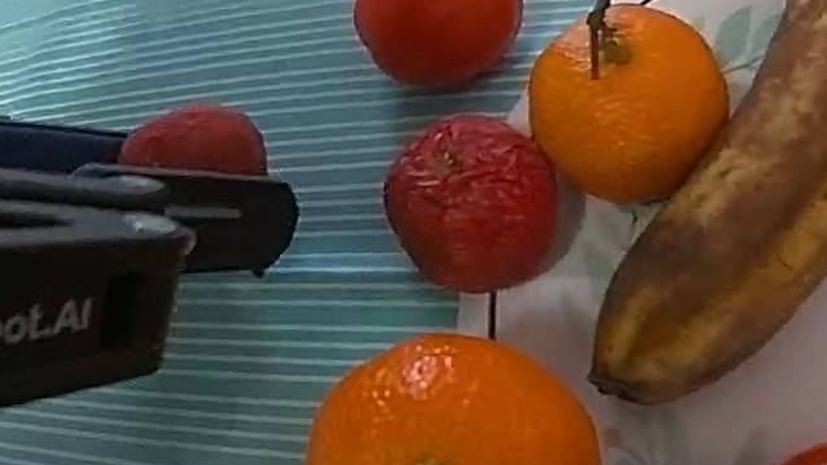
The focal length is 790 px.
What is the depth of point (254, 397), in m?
0.17
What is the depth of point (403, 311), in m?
0.17
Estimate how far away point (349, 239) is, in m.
0.17
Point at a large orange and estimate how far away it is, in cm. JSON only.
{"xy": [455, 461], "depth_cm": 10.5}
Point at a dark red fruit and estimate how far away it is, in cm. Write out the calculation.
Pixel: (469, 194)
Edges: (430, 129), (522, 282)
Size in pixels = sqrt((522 - 430)^2 + (282 - 129)^2) = 179 px
True size: about 3.4 cm
Distance from the camera = focal length * true size / size in pixels = 790 * 3.4 / 179 = 15.0 cm
